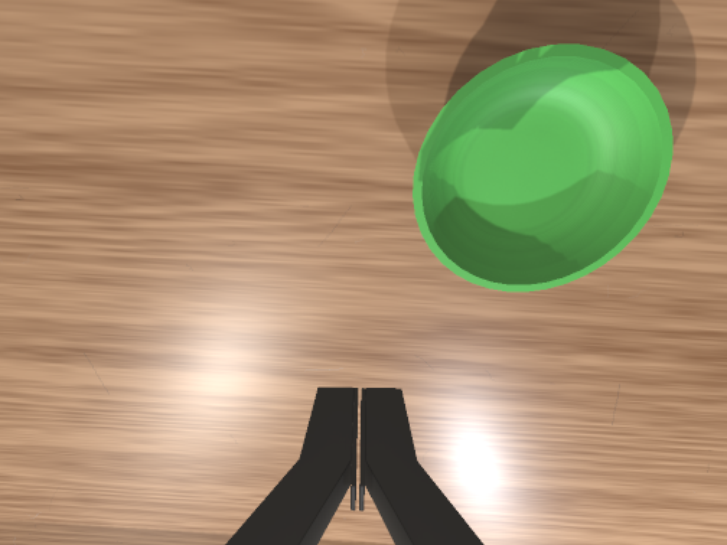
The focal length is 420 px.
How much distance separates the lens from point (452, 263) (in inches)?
5.91

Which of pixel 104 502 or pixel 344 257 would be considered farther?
pixel 104 502

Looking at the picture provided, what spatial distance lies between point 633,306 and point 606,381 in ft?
0.140

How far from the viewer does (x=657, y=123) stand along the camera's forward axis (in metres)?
0.126

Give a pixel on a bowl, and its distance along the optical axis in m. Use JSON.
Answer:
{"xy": [543, 167], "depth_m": 0.147}

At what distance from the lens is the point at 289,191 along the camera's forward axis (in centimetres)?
15.9

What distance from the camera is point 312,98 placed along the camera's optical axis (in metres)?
0.143

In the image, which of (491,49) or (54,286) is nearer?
(491,49)

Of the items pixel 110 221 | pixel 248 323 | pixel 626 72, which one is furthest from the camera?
pixel 248 323

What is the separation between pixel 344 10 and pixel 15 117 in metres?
0.122

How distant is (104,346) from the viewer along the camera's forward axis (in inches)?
7.86

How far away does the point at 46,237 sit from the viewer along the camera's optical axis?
6.78 inches

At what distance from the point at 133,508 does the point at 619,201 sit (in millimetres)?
314

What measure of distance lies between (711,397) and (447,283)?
0.145 m

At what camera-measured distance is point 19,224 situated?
0.557 ft

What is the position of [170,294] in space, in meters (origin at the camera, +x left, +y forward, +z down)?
(0.085, 0.184, 0.010)

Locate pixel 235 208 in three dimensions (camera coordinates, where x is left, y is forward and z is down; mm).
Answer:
(50, 163, -25)

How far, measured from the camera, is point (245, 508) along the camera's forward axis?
0.850 ft
